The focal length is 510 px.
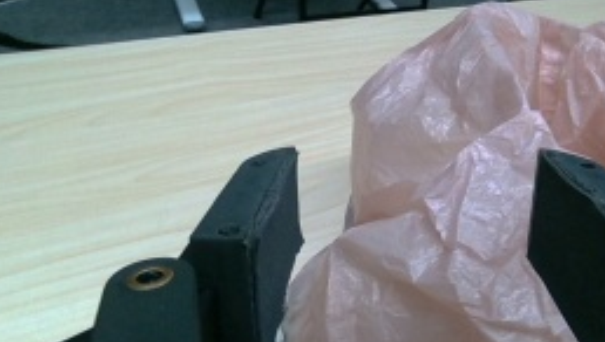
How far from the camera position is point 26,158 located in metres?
0.354

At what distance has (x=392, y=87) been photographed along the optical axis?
21.3cm

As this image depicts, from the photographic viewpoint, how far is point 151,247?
304 mm

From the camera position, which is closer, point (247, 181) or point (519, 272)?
point (247, 181)

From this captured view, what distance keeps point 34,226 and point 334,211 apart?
0.570ft

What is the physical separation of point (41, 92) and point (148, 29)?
1425 mm

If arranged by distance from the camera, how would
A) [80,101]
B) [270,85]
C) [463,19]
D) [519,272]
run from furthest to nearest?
[270,85], [80,101], [463,19], [519,272]

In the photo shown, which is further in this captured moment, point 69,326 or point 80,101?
point 80,101

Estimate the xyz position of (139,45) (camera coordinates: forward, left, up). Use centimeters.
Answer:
(46.7, 14.1, 11.1)

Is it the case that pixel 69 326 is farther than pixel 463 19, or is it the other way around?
pixel 69 326

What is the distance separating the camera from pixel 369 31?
20.57 inches

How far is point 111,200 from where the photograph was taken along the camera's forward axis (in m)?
0.329

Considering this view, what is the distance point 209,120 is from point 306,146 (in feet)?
0.248

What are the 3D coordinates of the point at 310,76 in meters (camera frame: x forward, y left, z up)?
(0.449, -0.008, 0.084)

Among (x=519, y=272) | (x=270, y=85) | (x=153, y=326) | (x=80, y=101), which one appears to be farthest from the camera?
(x=270, y=85)

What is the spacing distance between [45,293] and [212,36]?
0.942 ft

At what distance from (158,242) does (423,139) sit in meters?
0.188

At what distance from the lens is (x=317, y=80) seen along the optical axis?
44.5 cm

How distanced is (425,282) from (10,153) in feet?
1.048

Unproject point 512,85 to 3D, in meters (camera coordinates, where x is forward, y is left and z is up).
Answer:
(0.150, -0.065, 0.027)

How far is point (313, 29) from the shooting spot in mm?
515

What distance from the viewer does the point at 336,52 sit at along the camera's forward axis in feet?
1.586

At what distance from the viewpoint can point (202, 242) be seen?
0.249 ft
